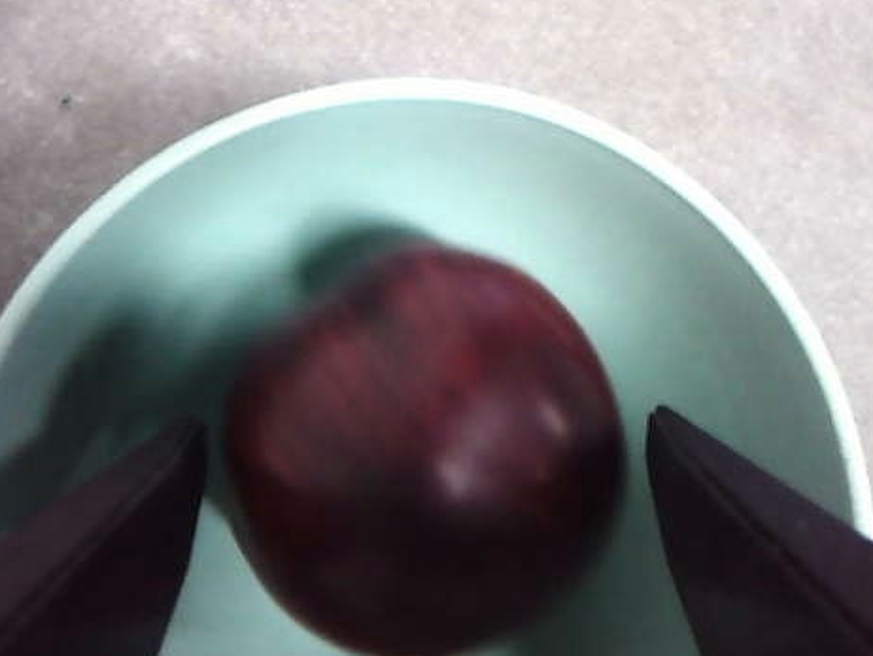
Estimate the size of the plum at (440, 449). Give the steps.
Physical span ≈ 5.4 cm
Opposite edges: (259, 579), (591, 342)
Span in pixels = sqrt((591 - 259)^2 + (579 - 342)^2) = 408 px
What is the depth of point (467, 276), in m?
0.119
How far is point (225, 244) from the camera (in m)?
0.140
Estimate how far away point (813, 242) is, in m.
0.192
